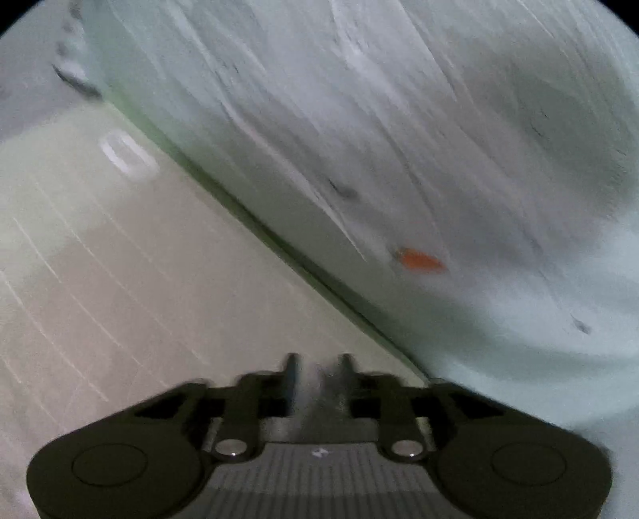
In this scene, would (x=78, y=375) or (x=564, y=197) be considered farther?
(x=564, y=197)

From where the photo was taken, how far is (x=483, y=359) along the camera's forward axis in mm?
375

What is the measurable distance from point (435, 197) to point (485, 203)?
58 millimetres

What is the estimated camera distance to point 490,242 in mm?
300

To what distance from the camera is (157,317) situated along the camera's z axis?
26.7 cm

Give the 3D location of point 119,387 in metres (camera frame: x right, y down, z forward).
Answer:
(-0.174, 0.085, 0.205)

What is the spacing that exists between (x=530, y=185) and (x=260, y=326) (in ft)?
1.180

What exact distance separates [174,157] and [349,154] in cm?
26.2

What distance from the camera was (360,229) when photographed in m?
0.335

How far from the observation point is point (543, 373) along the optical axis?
13.82 inches

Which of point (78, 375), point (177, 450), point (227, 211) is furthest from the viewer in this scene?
point (227, 211)

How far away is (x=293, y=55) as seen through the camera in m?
0.249

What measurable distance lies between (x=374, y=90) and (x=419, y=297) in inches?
9.69

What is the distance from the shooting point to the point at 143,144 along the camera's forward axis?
0.356 meters

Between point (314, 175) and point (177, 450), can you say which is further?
point (314, 175)

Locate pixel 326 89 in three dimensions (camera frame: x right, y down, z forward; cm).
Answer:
(0.6, -21.2, 26.5)

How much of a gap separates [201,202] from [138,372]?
254mm

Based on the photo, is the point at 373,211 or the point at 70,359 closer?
the point at 70,359

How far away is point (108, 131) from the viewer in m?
0.321

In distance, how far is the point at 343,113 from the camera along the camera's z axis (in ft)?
0.904

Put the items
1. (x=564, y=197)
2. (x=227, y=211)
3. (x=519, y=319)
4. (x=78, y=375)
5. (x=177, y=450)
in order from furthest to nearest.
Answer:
(x=227, y=211), (x=519, y=319), (x=564, y=197), (x=78, y=375), (x=177, y=450)

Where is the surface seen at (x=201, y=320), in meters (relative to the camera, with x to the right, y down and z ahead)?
(-0.128, 0.033, 0.301)

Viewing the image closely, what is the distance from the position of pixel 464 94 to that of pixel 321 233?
0.770 feet
